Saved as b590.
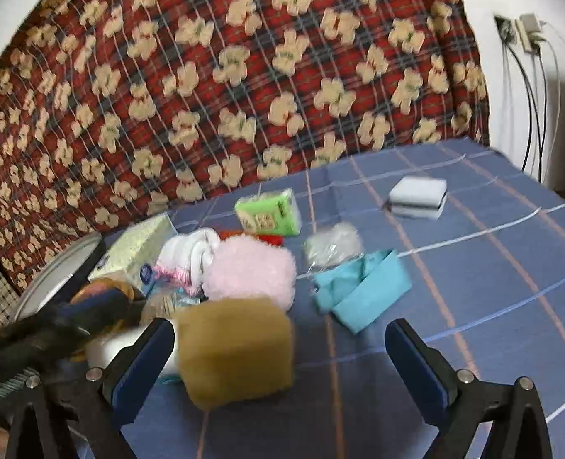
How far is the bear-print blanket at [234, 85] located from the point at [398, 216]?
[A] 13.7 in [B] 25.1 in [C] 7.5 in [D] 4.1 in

[A] 13.7 in

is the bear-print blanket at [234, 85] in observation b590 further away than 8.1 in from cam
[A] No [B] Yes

[B] Yes

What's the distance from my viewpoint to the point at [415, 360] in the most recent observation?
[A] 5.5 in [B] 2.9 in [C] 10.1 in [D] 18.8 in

[B] 2.9 in

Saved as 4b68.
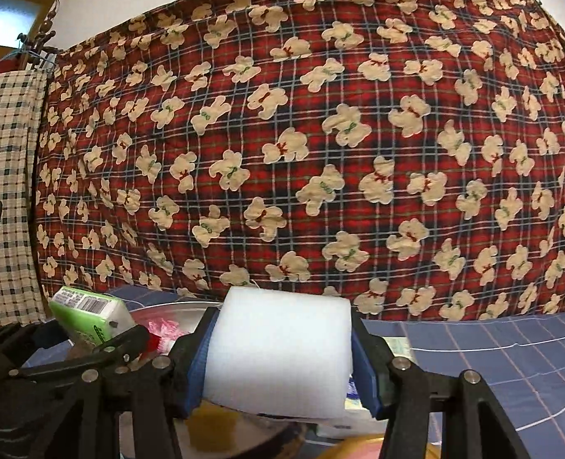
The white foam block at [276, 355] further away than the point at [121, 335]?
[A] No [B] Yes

[A] No

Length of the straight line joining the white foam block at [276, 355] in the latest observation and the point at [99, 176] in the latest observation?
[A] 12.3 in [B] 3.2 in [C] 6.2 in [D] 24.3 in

[D] 24.3 in

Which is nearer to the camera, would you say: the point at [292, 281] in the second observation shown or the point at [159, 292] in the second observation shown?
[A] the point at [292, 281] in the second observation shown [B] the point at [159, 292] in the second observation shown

[A] the point at [292, 281] in the second observation shown

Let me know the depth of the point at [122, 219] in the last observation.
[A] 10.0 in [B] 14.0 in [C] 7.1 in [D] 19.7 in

[D] 19.7 in

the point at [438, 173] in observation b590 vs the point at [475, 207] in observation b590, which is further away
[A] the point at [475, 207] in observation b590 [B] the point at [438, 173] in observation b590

[B] the point at [438, 173] in observation b590

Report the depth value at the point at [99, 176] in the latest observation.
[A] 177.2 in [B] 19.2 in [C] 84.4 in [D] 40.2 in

[B] 19.2 in

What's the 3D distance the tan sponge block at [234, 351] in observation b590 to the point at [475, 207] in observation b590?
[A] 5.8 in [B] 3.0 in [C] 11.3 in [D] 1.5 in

[C] 11.3 in

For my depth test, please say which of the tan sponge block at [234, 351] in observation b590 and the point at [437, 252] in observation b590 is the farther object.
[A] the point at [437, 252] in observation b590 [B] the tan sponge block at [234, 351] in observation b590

[A] the point at [437, 252] in observation b590

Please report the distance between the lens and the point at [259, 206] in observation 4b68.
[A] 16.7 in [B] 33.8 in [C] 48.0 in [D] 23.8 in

[A] 16.7 in

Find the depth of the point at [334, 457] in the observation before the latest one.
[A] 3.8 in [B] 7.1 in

[A] 3.8 in

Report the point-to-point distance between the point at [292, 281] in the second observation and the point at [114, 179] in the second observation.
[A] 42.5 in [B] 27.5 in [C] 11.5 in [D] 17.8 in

[D] 17.8 in

